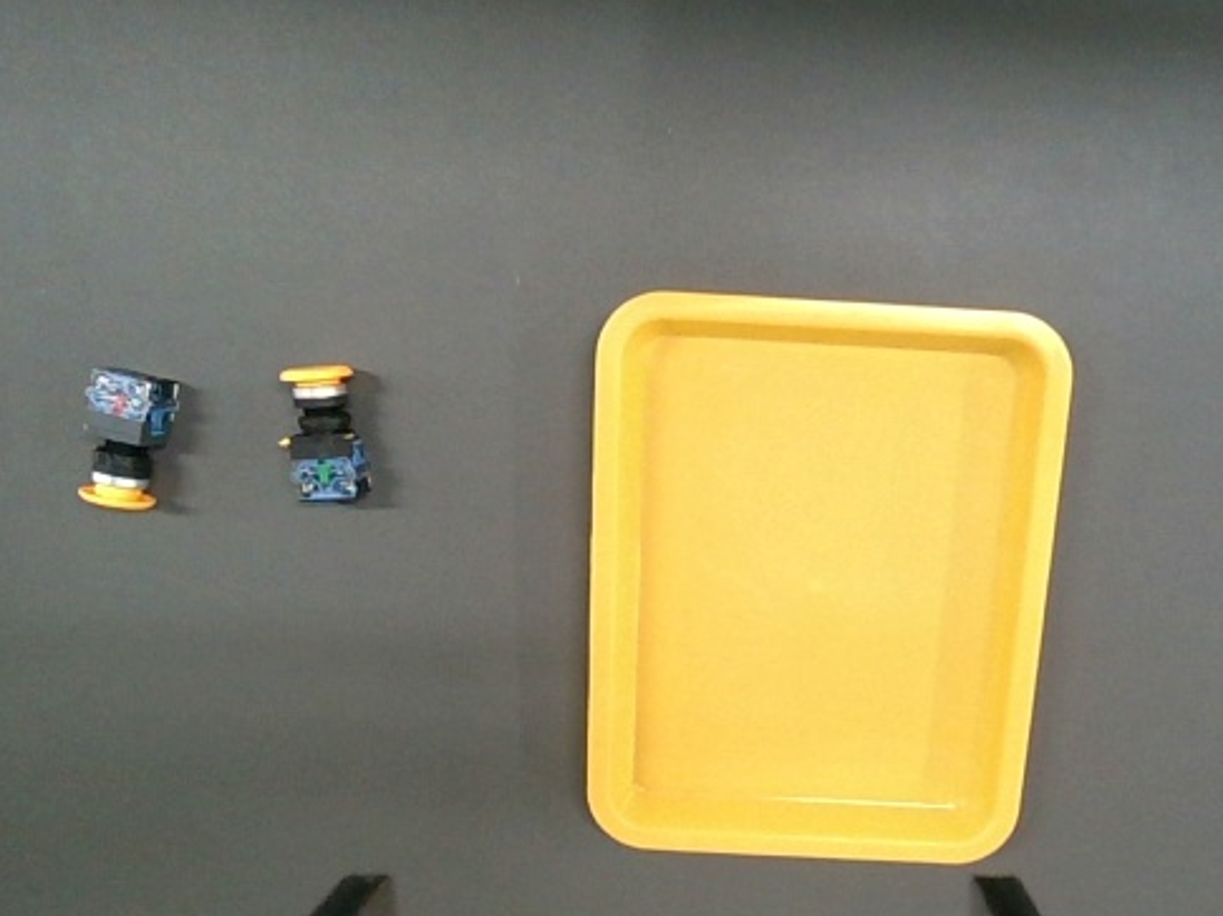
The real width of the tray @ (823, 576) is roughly 26.7 cm.
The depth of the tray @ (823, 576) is 59.3 cm.
